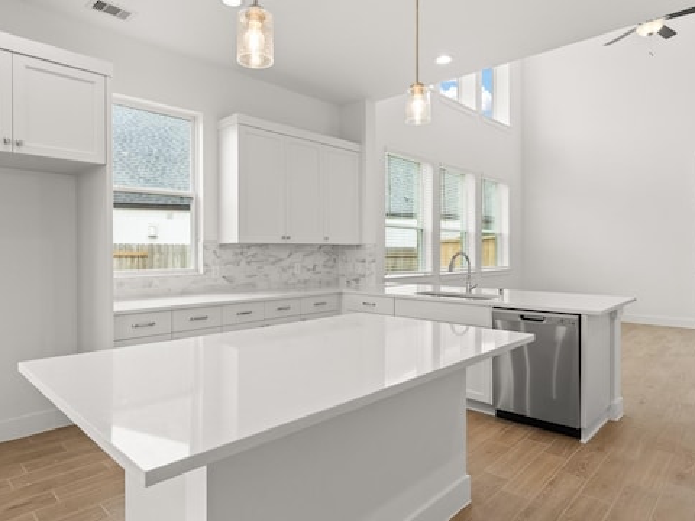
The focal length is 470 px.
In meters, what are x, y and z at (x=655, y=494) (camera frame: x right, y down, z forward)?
(1.54, 1.17, 2.43)

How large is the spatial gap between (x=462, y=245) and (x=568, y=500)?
5.31 metres

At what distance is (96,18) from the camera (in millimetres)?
3265

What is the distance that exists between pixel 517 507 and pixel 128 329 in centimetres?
256

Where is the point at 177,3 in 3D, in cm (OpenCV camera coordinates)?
(-115, -173, 309)

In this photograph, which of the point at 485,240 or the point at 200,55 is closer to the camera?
the point at 200,55

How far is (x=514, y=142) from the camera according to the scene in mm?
8770

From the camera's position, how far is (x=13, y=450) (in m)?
2.88

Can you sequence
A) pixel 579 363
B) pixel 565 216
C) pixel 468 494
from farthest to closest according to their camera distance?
1. pixel 565 216
2. pixel 579 363
3. pixel 468 494

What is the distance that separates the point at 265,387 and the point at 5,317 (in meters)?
2.70

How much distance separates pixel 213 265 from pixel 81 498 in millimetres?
2235

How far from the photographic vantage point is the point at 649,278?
7644 millimetres

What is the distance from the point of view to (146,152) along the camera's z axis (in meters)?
3.82

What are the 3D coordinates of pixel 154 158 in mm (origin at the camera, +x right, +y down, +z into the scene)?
(-1624, -858, 3871)

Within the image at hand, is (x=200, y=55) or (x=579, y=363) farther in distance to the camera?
(x=200, y=55)

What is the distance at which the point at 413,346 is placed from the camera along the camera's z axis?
186 cm

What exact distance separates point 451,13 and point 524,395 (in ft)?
8.93

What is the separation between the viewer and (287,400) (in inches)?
48.3

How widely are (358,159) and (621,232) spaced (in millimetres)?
5276

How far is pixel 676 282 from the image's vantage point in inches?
290

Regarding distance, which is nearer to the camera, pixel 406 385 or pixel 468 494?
pixel 406 385

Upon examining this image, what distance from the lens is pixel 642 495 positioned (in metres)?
2.42

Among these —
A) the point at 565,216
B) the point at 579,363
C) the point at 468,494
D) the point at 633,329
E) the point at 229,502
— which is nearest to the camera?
the point at 229,502
